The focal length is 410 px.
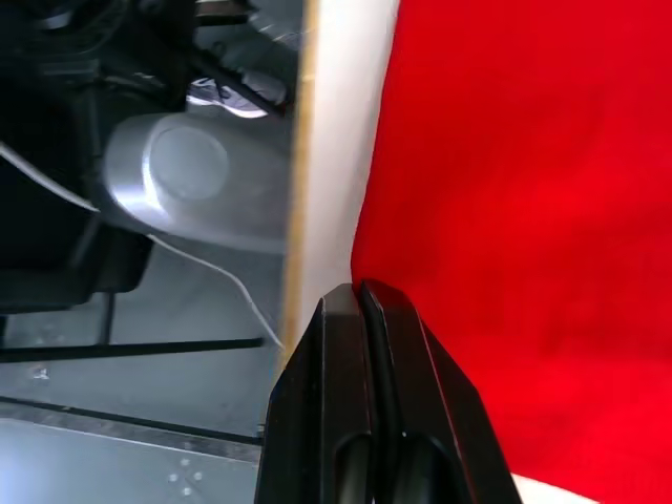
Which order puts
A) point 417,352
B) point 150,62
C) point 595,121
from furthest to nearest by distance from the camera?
1. point 150,62
2. point 595,121
3. point 417,352

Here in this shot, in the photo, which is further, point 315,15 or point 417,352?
point 315,15

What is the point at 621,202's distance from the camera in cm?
10.7

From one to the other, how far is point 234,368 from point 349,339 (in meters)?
0.86

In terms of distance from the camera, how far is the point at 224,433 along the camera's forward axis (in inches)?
33.84

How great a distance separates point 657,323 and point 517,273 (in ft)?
0.12

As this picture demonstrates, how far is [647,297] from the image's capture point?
0.10 m

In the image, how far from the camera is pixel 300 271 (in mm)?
129

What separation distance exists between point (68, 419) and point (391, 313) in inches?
43.19

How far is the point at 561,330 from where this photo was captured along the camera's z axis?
0.342 ft

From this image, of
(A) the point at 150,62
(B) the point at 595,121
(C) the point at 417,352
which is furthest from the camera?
(A) the point at 150,62

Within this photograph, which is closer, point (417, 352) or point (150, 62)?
point (417, 352)

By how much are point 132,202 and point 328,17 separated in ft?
0.67

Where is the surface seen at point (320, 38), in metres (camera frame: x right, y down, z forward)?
(-0.005, -0.072, 0.139)

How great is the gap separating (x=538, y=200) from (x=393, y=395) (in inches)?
2.89

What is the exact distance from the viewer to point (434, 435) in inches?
2.23

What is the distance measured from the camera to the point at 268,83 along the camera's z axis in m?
0.93

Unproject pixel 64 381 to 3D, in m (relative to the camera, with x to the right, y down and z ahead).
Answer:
(-0.629, 0.305, 0.949)

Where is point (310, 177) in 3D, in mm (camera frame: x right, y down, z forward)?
(-8, -23, 131)

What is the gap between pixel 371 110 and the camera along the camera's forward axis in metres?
0.13

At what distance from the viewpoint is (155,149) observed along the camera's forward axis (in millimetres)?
275

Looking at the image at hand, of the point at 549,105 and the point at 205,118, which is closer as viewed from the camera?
the point at 549,105

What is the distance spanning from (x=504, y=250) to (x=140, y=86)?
0.28 m
